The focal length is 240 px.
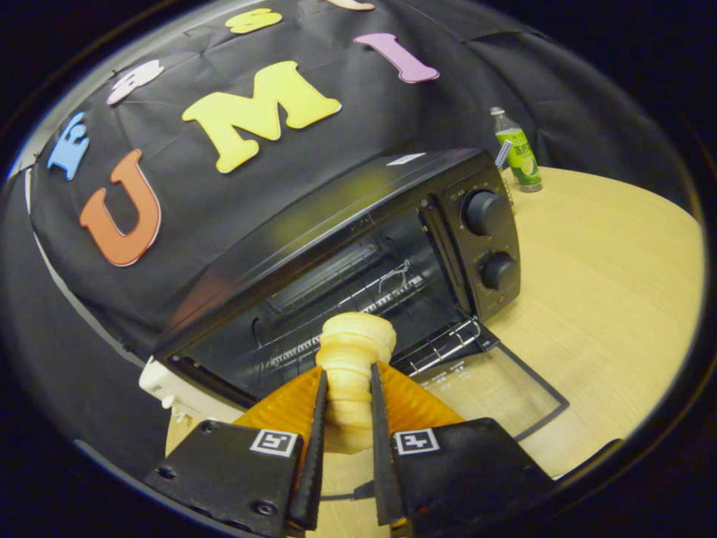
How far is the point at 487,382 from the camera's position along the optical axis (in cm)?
17.6

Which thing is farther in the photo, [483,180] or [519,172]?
[519,172]

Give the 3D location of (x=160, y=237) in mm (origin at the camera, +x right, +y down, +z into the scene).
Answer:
(-506, -99, 471)

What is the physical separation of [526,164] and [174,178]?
775 mm

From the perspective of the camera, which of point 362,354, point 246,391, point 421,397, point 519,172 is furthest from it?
point 519,172

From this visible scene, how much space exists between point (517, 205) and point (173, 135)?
2.712ft

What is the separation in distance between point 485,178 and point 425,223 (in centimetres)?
6.1

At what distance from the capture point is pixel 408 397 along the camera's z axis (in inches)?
3.80

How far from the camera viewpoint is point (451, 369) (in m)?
0.208

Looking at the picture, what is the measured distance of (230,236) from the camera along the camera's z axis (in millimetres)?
518

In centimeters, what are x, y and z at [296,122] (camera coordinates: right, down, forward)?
(-14.5, -40.8, 47.7)

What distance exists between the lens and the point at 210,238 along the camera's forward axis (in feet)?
1.664

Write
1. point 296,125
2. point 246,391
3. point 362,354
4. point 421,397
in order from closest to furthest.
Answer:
point 421,397 < point 362,354 < point 246,391 < point 296,125

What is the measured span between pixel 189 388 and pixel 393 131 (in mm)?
707

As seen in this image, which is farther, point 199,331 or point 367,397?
point 199,331

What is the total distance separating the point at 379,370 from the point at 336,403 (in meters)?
0.034

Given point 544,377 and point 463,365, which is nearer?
point 544,377

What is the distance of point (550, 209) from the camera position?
0.309 m

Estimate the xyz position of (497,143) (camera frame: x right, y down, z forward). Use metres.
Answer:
(0.455, -0.473, 0.602)

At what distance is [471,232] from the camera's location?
0.536 feet

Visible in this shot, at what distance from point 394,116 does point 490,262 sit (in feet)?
1.826

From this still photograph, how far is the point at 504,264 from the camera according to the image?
0.172 metres

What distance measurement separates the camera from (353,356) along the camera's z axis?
0.136m
